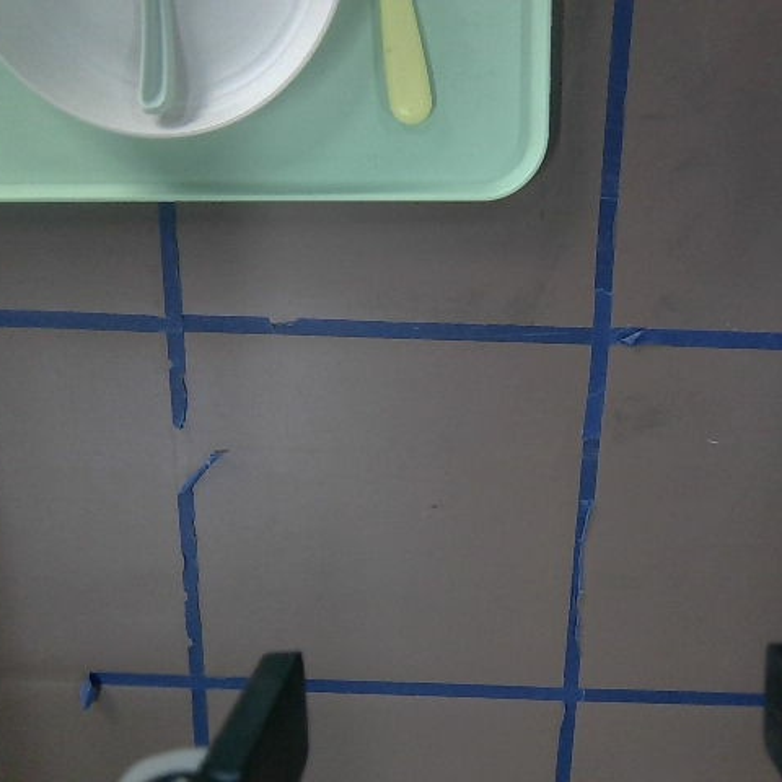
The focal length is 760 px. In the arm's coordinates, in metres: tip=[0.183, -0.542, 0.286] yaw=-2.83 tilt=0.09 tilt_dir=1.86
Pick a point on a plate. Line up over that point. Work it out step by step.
Plate: at (74, 49)
Going straight down, the gripper lands at: (499, 398)
Gap right in the image ≈ -0.211 m
Gap up in the image ≈ 0.190 m
Image right, in the arm's axes = (cos(yaw), sin(yaw)) = (cos(-2.83), sin(-2.83)) = (-0.952, -0.307)
Image up, in the arm's axes = (-sin(yaw), cos(yaw)) = (0.307, -0.952)
Move = gap right × image right + gap up × image up = -0.211 × (-0.952, -0.307) + 0.190 × (0.307, -0.952) = (0.259, -0.116) m
New position = tip + move = (0.183, -0.542) + (0.259, -0.116) = (0.442, -0.658) m
Distance to move = √(0.259² + (-0.116)²) = 0.284 m
Lined up to begin with (within 0.02 m)? 0.284 ≥ 0.02, so no
